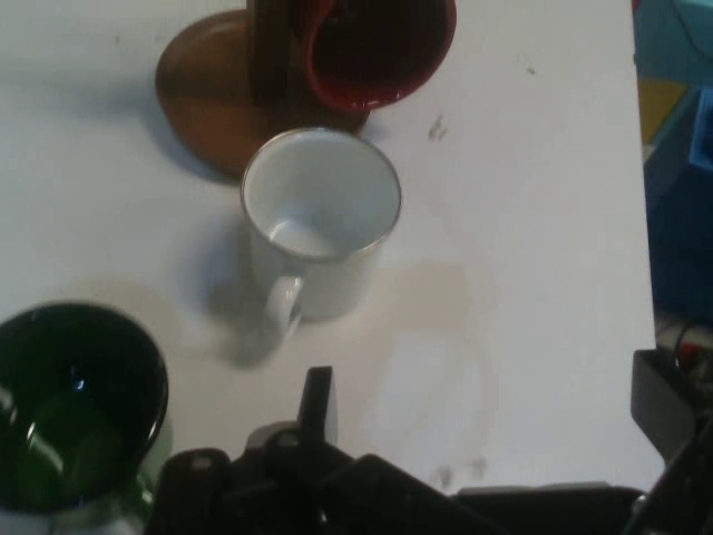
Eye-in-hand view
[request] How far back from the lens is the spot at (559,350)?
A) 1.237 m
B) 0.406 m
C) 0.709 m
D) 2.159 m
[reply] B
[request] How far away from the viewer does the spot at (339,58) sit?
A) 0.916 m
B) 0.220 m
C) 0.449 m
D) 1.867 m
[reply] C
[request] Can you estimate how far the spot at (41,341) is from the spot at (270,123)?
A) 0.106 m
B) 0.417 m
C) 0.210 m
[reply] C
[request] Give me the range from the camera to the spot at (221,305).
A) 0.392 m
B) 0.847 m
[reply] A
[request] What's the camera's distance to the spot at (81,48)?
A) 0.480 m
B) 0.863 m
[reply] A
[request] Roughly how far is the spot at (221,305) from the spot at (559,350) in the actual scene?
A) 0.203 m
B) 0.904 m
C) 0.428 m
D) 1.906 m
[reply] A
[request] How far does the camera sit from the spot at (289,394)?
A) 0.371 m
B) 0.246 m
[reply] A
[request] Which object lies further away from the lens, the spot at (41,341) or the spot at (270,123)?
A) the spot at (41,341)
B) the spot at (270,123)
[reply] B
